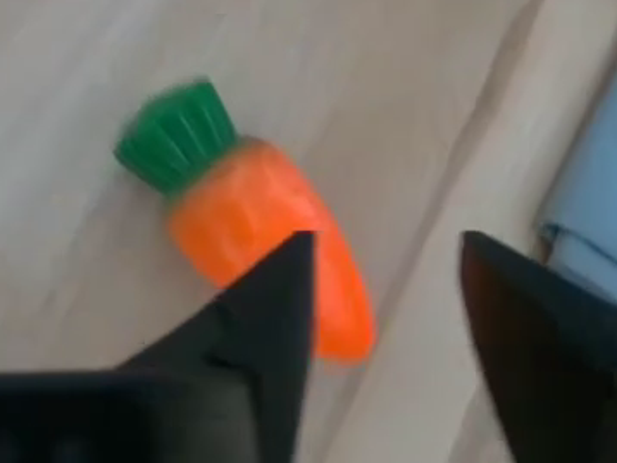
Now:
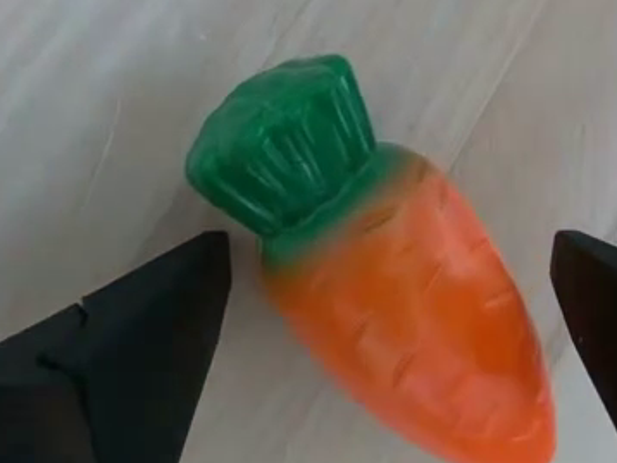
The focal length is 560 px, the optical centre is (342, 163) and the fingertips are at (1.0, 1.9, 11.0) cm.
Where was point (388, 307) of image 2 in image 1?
[232, 222]
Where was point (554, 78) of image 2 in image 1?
[377, 95]
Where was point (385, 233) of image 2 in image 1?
[230, 179]
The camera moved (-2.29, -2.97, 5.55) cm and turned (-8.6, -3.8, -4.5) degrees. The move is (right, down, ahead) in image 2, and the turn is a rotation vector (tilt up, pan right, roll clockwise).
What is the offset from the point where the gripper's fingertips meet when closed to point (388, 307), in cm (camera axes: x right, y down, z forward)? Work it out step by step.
Same point in image 1: (232, 222)
Lens distortion: small
Corrected for the turn = (232, 222) rotated by (8.6, 3.8, 4.5) degrees = (270, 130)
Shift in y = 130 - 307 = -177 px
Pixels from centre = 130 - 163 = -33 px
Depth = (focal length · move down - pixels from centre · move ahead) / shift = (560 · (-2.97) - (-33) · 5.55) / (-177) = (-1663.2 - (-183.15)) / (-177) = -1480.05 / (-177) = 8.4 cm
Right of the camera = (x - centre x) · depth / focal length = (388 - 342) · 8.4 / 560 = 0.7 cm
Down from the camera = (y - centre y) · depth / focal length = (307 - 163) · 8.4 / 560 = 2.2 cm
Offset = (right, down, depth) - fingertips = (0.7, 2.2, 8.4) - (1.0, 1.9, 11.0) = (-0.3, 0.3, -2.6) cm
Between the fingers? maybe
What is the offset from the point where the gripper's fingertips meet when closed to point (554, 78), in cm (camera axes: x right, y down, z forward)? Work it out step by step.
Same point in image 1: (377, 95)
Lens distortion: small
Corrected for the turn = (377, 95) rotated by (8.6, 3.8, 4.5) degrees = (425, 11)
Shift in x = 425 - 554 = -129 px
Pixels from centre = 425 - 342 = 83 px
Depth = (focal length · move right - pixels from centre · move ahead) / shift = (560 · (-2.29) - 83 · 5.55) / (-129) = (-1282.4 - 460.65) / (-129) = -1743.05 / (-129) = 13.5 cm
Right of the camera = (x - centre x) · depth / focal length = (554 - 342) · 13.5 / 560 = 5.1 cm
Down from the camera = (y - centre y) · depth / focal length = (78 - 163) · 13.5 / 560 = -2.0 cm
Offset = (right, down, depth) - fingertips = (5.1, -2.0, 13.5) - (1.0, 1.9, 11.0) = (4.1, -3.9, 2.5) cm
Between the fingers? no
